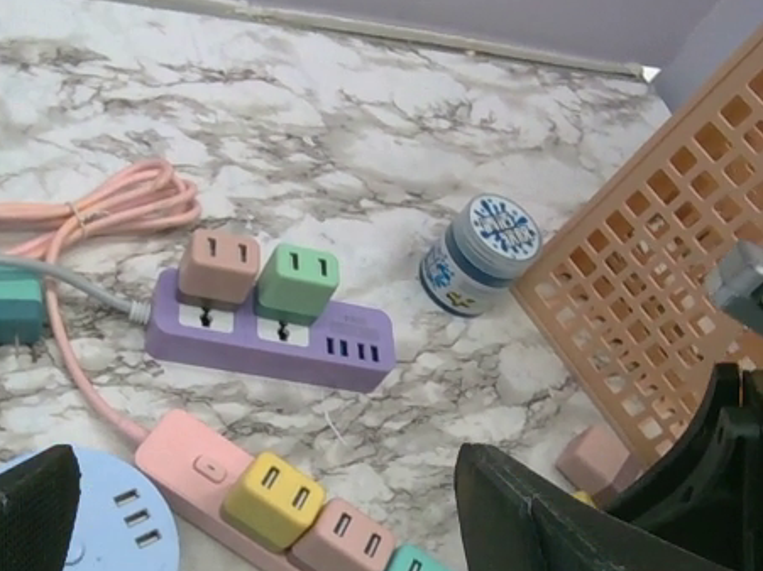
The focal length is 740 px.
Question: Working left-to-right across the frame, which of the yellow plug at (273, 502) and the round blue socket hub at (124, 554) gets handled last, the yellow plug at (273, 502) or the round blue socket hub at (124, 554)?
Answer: the yellow plug

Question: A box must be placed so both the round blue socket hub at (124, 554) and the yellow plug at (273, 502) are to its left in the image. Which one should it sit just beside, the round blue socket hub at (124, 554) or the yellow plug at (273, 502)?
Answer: the yellow plug

